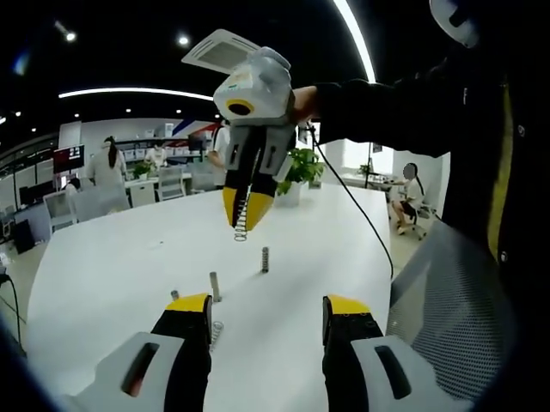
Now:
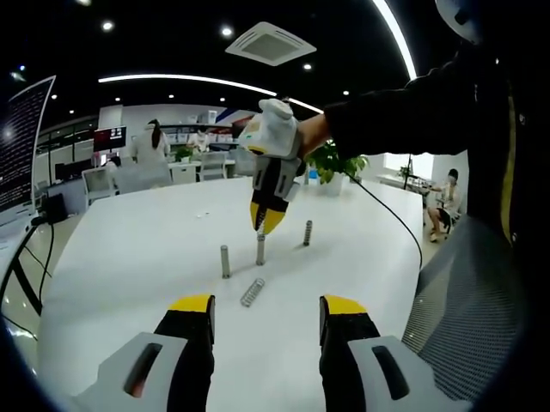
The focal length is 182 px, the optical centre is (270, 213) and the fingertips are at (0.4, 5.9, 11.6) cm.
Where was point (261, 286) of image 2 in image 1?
[221, 328]
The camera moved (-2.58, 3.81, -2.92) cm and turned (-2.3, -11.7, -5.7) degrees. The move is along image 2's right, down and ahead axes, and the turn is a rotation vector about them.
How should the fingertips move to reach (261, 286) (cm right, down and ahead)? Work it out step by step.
Match in image 1: (221, 328)
Lens distortion: too large to triangulate
Depth by eye ≈ 26.7 cm
Right of the camera ≈ -1.4 cm
Down from the camera ≈ 11.3 cm
From the fingertips = (right, down, depth) - fingertips = (-1.4, 11.3, 26.7) - (0.4, 5.9, 11.6) = (-1.8, 5.4, 15.1) cm
Would the fingertips close on that exact spot? no
